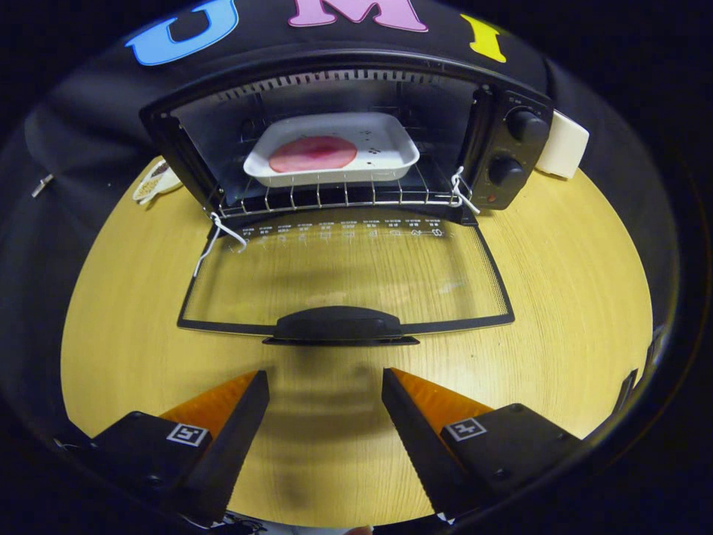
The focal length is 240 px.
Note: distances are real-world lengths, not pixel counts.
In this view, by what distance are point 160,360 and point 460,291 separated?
299 millimetres

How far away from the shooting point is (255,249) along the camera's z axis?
8.83 inches

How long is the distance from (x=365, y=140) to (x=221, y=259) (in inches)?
7.68

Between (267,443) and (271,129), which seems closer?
(267,443)

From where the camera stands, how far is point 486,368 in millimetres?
169

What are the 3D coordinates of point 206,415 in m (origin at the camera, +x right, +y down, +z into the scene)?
(-0.065, 0.076, 0.073)

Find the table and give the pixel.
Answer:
(557, 297)

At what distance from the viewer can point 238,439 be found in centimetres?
7.0

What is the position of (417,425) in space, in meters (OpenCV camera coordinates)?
(0.029, 0.076, 0.081)

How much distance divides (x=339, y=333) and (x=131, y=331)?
245 millimetres

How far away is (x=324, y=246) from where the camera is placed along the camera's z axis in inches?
8.77

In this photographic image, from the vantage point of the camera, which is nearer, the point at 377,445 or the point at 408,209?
the point at 377,445

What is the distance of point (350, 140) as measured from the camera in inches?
7.68

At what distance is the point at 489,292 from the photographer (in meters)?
0.20

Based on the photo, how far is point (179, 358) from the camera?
0.560 ft

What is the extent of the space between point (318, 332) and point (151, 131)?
0.24 metres

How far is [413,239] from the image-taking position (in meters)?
0.22
